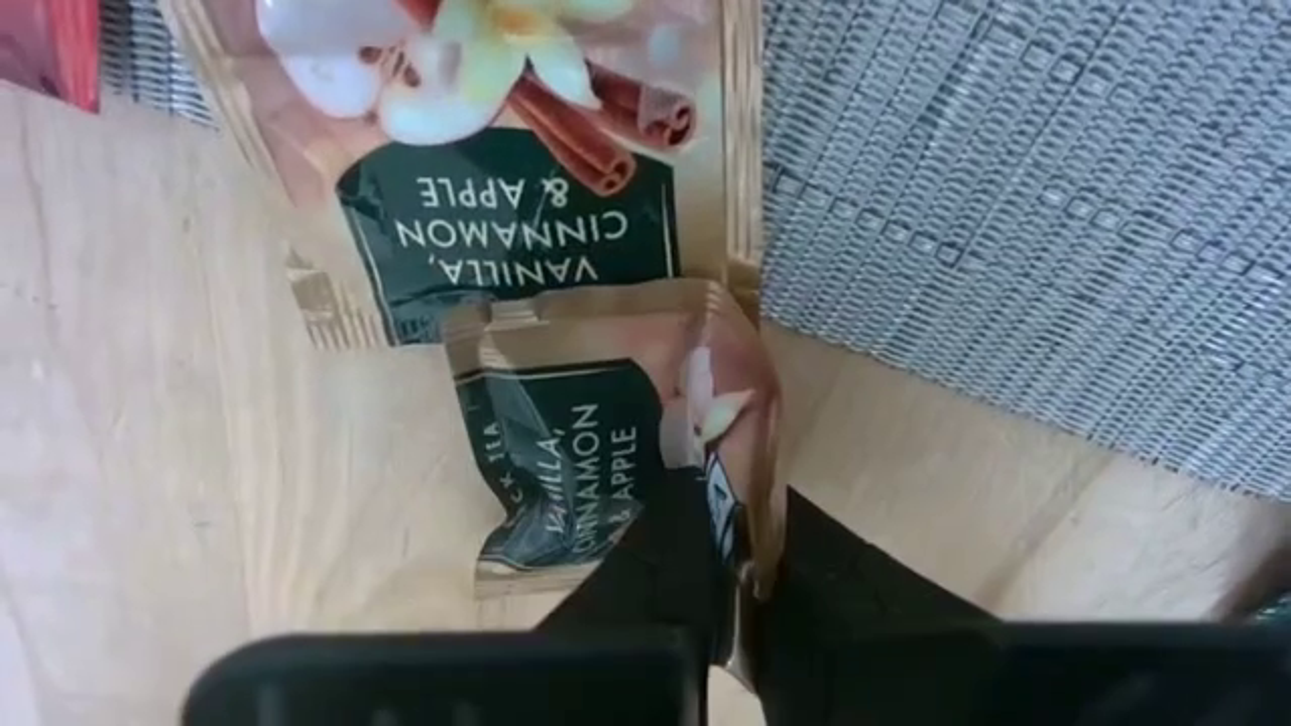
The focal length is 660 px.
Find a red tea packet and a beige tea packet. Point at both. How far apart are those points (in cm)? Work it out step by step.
Red tea packet: at (51, 33), depth ~ 7.3 cm
Beige tea packet: at (616, 376), depth ~ 9.0 cm
Difference across the image ~ 7.4 cm
Depth difference = 9.0 - 7.3 = 1.7 cm
Total distance = sqrt(difference across the image**2 + depth difference**2) = sqrt(7.4**2 + 1.7**2) = 7.6 cm
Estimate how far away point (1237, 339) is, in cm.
9.5
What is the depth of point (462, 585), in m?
0.13
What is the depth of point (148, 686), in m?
0.15
